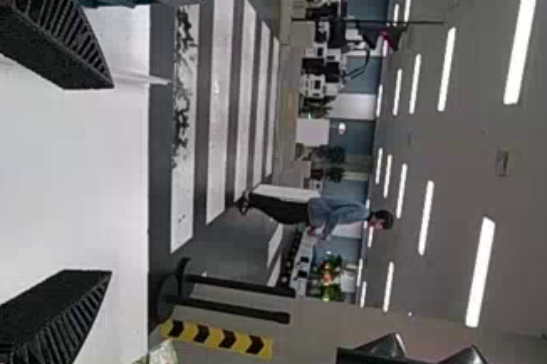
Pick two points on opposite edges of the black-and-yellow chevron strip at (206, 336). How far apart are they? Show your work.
True span ≈ 77.4 cm
Edge pixels: (161, 328), (272, 349)
Span in the image = √((272 − 161)² + (349 − 328)²) = 113 px
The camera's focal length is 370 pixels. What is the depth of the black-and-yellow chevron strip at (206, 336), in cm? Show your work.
Depth = focal length × true span / span in the image = 370 × 77.4 / 113 = 253.4 cm
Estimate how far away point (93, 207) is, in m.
0.520
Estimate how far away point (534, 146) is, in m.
3.007
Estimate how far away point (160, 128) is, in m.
2.282
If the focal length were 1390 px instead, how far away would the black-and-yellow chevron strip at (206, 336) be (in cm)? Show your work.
Depth = focal length × true span / span in the image = 1390 × 77.4 / 113 = 952.1 cm
